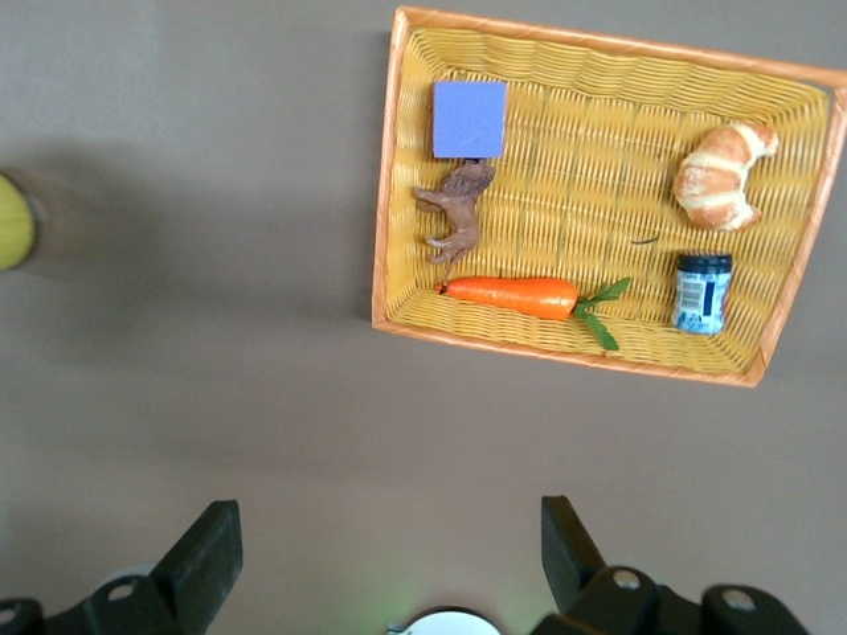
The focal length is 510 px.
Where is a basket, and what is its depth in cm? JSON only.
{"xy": [606, 111], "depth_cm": 48.7}
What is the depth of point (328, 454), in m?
0.618
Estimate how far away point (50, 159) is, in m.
0.529
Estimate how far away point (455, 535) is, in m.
0.645
